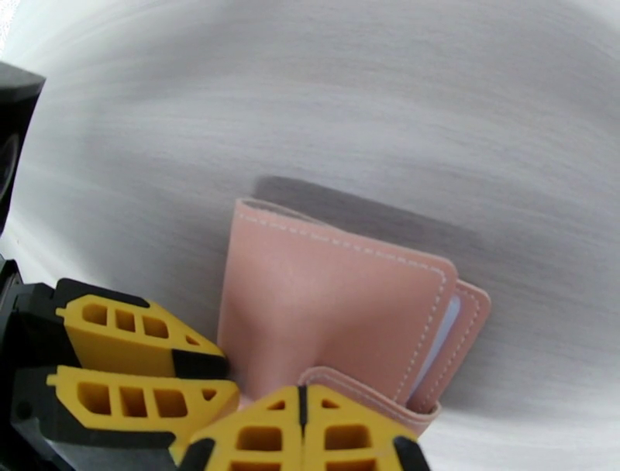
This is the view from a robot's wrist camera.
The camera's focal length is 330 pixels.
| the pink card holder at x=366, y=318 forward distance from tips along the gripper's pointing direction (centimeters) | 1 |
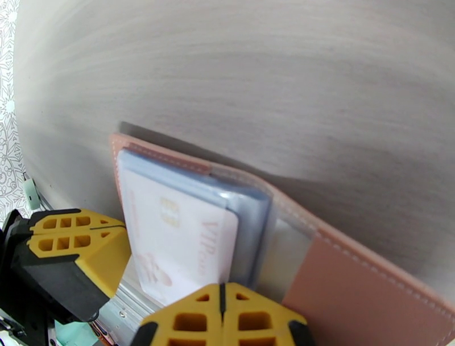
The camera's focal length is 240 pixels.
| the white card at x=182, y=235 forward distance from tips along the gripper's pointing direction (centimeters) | 1 |
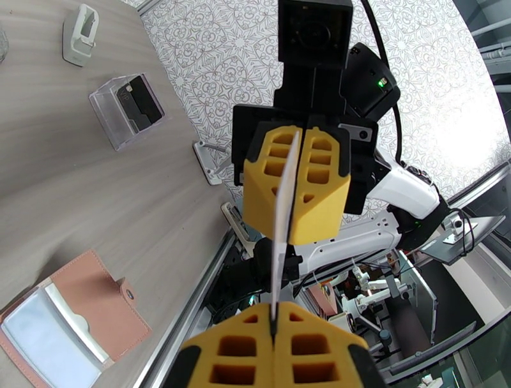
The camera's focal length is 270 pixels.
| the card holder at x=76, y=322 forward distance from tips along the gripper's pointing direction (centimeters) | 4 |
